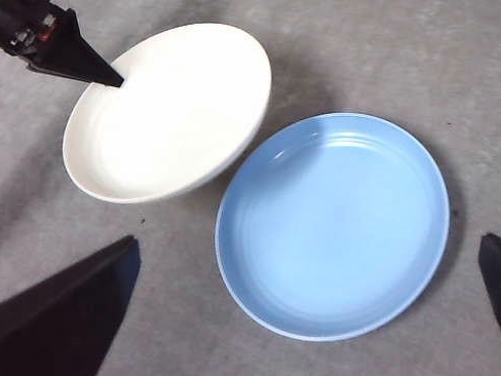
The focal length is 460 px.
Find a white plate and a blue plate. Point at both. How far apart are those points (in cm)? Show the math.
White plate: pixel (168, 111), depth ≈ 44.8 cm
Blue plate: pixel (334, 224), depth ≈ 39.6 cm
Difference in the image plane ≈ 18.6 cm
Depth difference = 44.8 - 39.6 = 5.2 cm
Total distance = sqrt(difference in the image plane^2 + depth difference^2) = sqrt(18.6^2 + 5.2^2) = 19.3 cm
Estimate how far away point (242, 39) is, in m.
0.42
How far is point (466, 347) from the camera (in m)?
0.33
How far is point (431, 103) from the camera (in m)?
0.44
